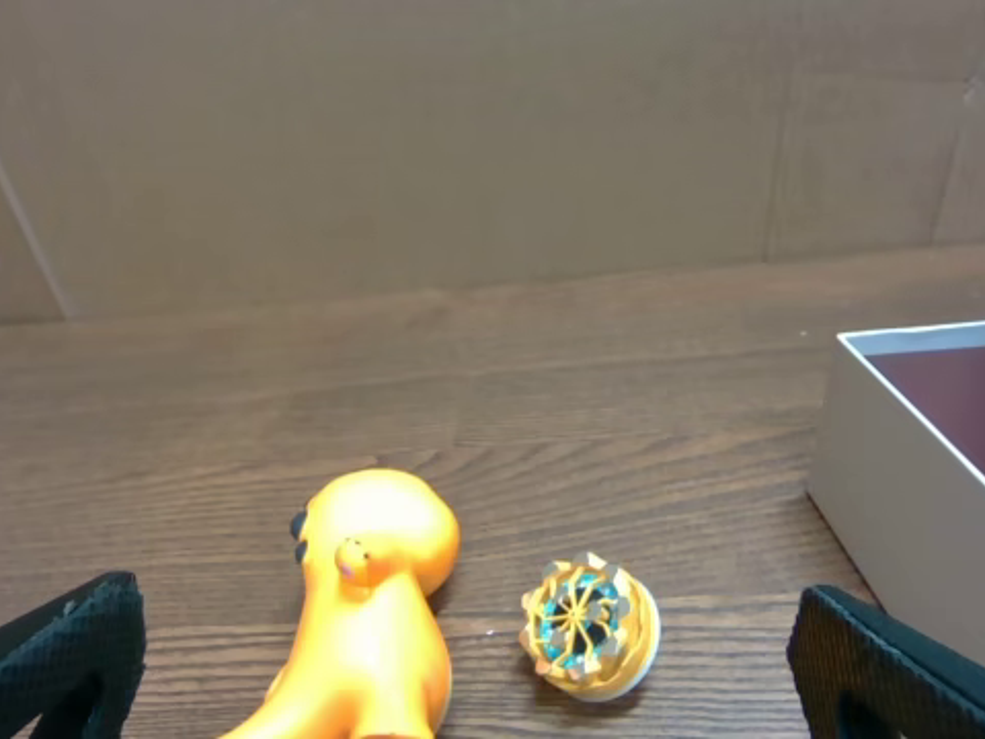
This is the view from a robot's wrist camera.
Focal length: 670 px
Question: Is the width of the small round gold toy located at (589, 637) above 0.1 metres?
a. Yes b. No
Answer: b.

Question: How far from the camera would you say the small round gold toy located at (589, 637) is?
a. 0.043 metres b. 0.245 metres c. 0.137 metres d. 0.077 metres
Answer: b.

Question: Can you estimate how far the small round gold toy located at (589, 637) is from the orange dinosaur toy located at (362, 684)?
a. 0.055 metres b. 0.088 metres c. 0.141 metres d. 0.034 metres
Answer: b.

